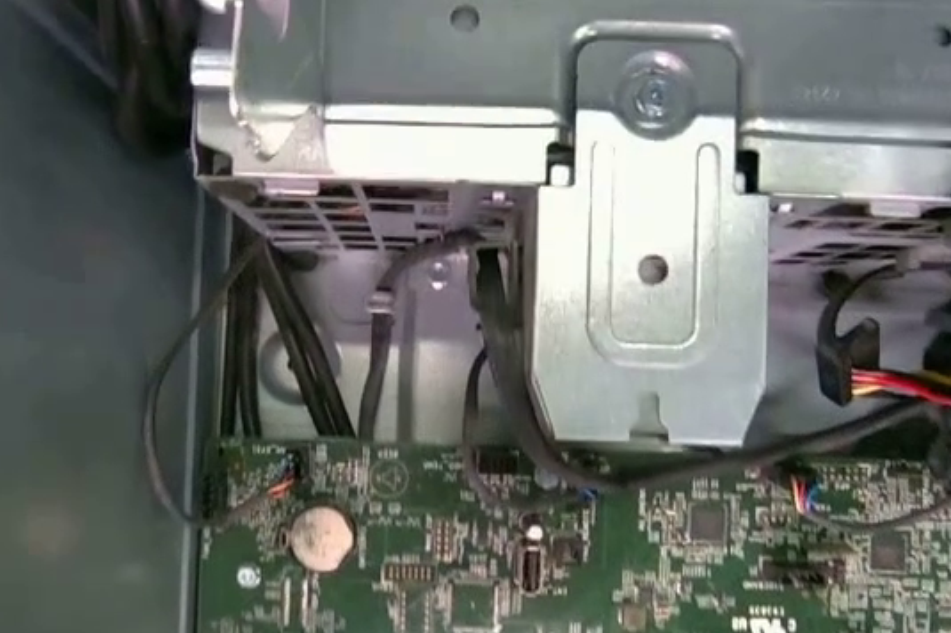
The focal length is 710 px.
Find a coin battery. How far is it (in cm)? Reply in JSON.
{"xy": [324, 539], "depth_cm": 21.9}
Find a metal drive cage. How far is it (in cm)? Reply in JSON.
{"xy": [642, 248], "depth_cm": 14.4}
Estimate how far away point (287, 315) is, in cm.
23.5
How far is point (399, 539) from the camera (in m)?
0.225
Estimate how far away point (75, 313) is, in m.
0.149
